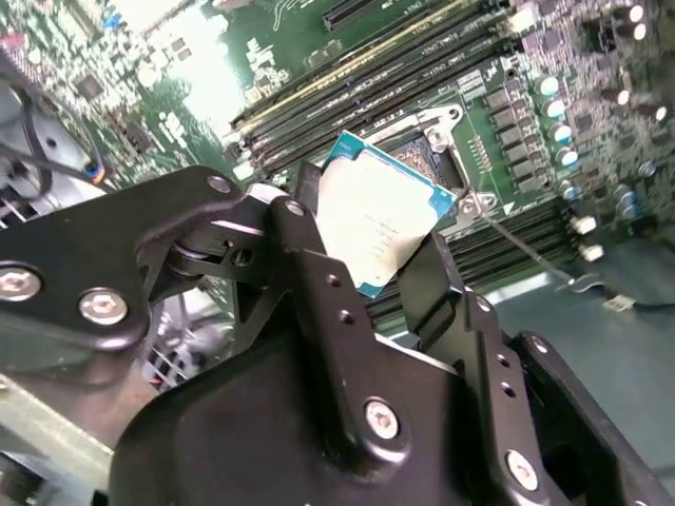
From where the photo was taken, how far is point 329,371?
0.216ft

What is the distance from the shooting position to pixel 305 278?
0.083 meters

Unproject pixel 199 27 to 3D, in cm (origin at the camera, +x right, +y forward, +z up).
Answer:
(-6.6, 20.1, 10.8)

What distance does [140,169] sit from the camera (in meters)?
0.241

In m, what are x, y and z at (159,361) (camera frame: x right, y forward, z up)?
(-0.130, 0.307, -0.081)

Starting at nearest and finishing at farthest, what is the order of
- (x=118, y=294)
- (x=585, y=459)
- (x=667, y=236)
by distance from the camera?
(x=118, y=294)
(x=585, y=459)
(x=667, y=236)

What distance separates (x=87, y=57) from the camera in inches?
8.29

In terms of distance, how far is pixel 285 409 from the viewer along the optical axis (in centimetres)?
6.4

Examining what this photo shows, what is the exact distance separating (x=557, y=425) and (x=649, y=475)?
0.018 metres

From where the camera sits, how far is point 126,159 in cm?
23.8

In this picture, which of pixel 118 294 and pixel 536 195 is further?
pixel 536 195

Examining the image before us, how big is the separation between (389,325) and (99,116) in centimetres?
21.7

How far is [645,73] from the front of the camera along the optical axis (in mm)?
201

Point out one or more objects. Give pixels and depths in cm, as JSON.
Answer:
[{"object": "cpu", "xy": [382, 222], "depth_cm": 14.5}, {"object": "socket", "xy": [435, 147], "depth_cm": 22.2}]

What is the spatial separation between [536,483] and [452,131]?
0.187 meters

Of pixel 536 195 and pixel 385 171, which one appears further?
pixel 536 195

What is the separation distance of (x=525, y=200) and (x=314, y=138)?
0.125m

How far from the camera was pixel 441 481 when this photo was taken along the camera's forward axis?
0.216 ft
